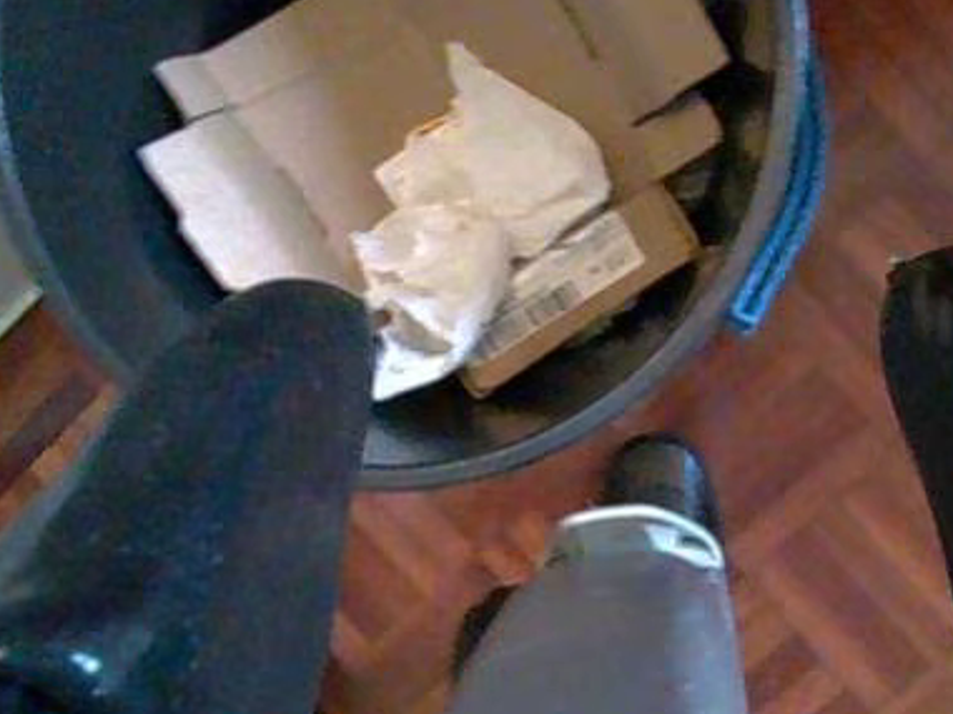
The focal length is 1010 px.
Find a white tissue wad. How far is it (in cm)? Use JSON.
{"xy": [510, 156], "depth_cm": 44.3}
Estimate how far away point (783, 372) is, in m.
0.598
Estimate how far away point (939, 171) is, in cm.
57.1
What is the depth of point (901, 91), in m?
0.565
